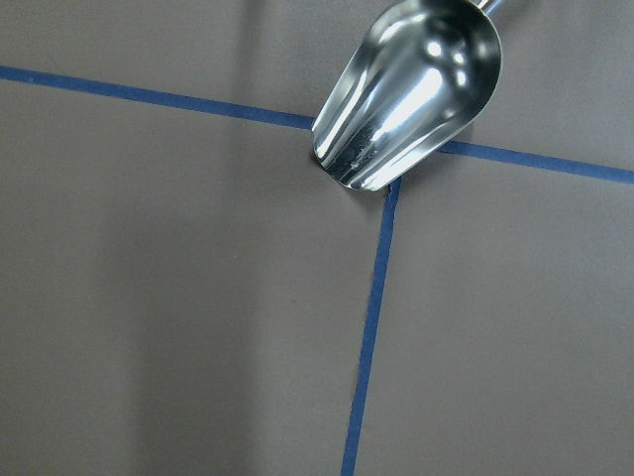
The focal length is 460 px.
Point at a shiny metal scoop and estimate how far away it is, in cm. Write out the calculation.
Position in the image: (421, 74)
Edge pixels: (353, 54), (468, 123)
Apparent size = sqrt((468 - 353)^2 + (123 - 54)^2) = 134 px
Actual size: about 9.6 cm
Distance from the camera = focal length * actual size / apparent size = 460 * 9.6 / 134 = 33.0 cm
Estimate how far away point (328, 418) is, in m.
0.361
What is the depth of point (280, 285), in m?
0.360
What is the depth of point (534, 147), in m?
0.363
